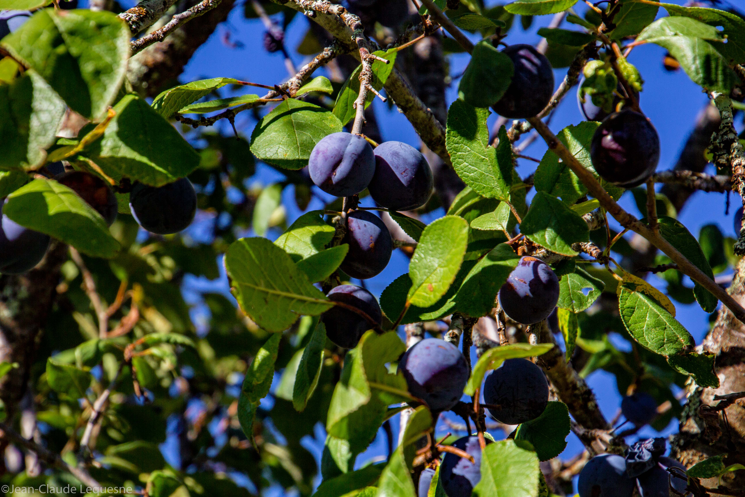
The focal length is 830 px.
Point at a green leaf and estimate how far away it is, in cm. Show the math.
Location: (366, 390)
Endpoints: (350, 448), (389, 331)
Apparent size = √((389 - 350)² + (448 - 331)²) = 123 px
True size ≈ 4.2 cm
Depth = focal length × true size / apparent size = 830 × 4.2 / 123 = 28.3 cm
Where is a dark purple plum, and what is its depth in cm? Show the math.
Location: (625, 149)
Endpoints: (623, 187), (627, 109)
Apparent size = √((627 - 623)² + (187 - 109)²) = 78 px
True size ≈ 2.9 cm
Depth = focal length × true size / apparent size = 830 × 2.9 / 78 = 30.9 cm
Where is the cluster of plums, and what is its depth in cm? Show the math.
Location: (384, 185)
Endpoints: (363, 138), (378, 273)
Apparent size = √((378 - 363)² + (273 - 138)²) = 136 px
True size ≈ 6.1 cm
Depth = focal length × true size / apparent size = 830 × 6.1 / 136 = 37.2 cm
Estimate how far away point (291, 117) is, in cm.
40.3
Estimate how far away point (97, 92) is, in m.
0.29
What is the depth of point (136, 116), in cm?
31.2
